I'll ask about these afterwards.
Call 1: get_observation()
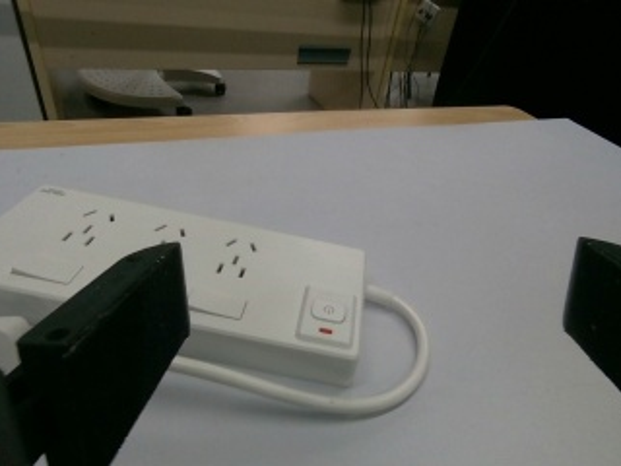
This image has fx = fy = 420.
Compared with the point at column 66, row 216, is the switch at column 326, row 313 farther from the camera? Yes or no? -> No.
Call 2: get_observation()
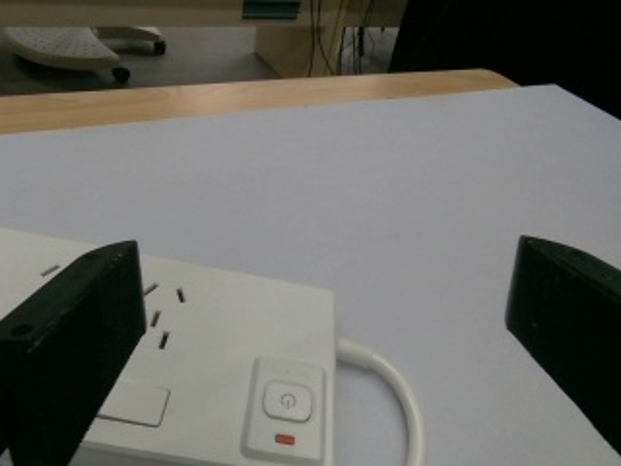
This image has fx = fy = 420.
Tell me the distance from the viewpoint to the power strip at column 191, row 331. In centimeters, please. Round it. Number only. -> 17
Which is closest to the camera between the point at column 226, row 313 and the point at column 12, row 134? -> point at column 226, row 313
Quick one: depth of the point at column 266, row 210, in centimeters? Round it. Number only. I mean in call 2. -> 27
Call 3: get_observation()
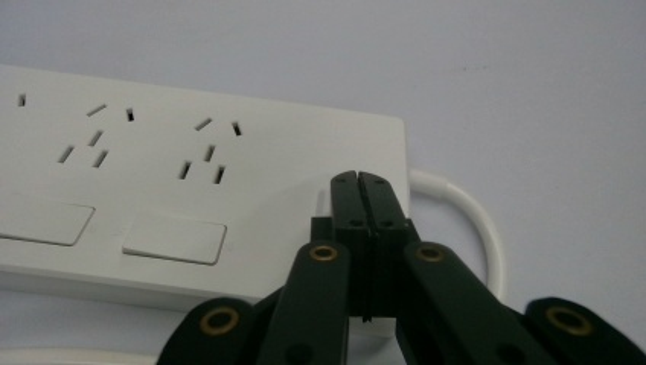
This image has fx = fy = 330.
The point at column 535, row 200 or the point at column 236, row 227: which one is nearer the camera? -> point at column 236, row 227
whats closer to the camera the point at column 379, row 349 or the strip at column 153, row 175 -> point at column 379, row 349
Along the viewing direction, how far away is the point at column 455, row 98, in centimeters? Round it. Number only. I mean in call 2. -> 48
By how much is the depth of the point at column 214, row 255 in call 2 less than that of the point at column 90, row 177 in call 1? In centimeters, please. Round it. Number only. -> 10
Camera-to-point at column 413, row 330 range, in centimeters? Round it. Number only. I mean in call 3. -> 7
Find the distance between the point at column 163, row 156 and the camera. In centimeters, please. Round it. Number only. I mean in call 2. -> 30
